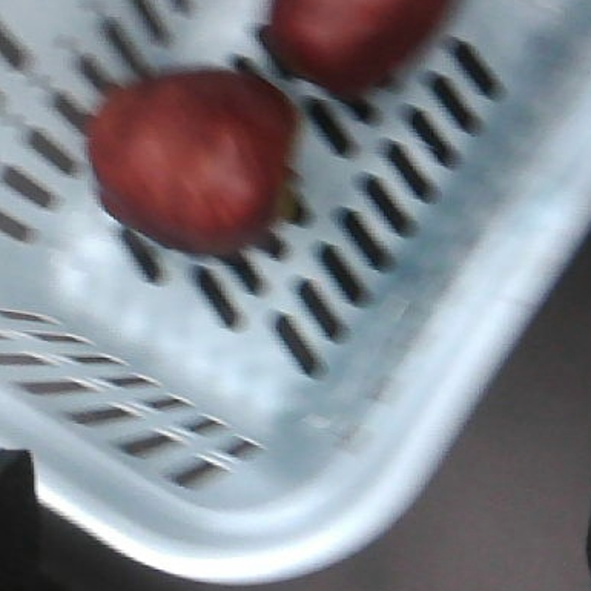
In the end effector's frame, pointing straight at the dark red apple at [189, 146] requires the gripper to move up.
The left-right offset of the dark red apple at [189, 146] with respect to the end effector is 4.5 cm to the left.
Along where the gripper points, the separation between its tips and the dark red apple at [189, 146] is 17.9 cm.
